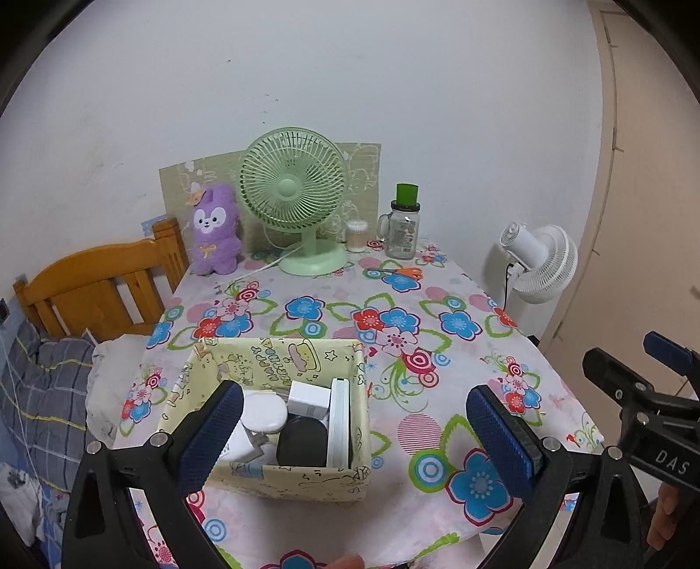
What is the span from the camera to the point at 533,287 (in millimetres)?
718

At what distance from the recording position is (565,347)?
3.617ft

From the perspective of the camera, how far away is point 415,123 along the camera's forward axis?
591mm

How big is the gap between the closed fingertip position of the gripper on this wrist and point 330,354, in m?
0.17

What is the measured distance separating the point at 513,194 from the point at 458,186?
0.25 metres

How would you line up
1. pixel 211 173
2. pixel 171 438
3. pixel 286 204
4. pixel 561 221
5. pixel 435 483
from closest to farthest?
pixel 171 438
pixel 435 483
pixel 286 204
pixel 211 173
pixel 561 221

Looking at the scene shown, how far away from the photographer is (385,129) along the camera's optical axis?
59.3 cm

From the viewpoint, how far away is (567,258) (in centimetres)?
61.8

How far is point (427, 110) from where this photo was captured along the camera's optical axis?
22.53 inches

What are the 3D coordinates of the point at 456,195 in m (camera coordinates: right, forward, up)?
(0.324, 0.744, 0.344)

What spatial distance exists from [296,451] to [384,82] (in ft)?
2.57

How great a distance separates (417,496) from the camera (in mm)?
230

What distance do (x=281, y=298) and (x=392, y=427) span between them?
0.34 metres

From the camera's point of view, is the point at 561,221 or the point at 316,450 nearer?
the point at 316,450

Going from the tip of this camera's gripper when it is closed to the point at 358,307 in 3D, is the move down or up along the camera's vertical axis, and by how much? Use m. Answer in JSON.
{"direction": "up", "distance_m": 0.033}

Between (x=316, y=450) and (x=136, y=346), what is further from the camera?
(x=136, y=346)

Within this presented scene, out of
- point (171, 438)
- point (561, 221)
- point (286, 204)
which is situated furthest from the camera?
point (561, 221)

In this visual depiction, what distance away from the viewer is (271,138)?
0.40 meters

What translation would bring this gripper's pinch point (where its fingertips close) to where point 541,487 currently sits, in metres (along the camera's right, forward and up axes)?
(0.050, -0.085, -0.013)

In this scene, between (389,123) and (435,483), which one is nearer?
(435,483)

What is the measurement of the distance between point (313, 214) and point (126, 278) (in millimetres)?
630

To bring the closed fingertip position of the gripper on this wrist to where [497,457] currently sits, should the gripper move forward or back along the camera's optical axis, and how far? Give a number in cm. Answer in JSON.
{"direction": "back", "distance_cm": 5.5}

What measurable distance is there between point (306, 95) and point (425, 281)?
0.54 meters

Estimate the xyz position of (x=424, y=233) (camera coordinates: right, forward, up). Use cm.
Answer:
(22.4, 80.0, 22.7)

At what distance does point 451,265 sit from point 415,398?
1.384 ft

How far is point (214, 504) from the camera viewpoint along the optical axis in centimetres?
20.7

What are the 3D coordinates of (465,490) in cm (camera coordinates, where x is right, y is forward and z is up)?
(12.5, 22.9, -20.5)
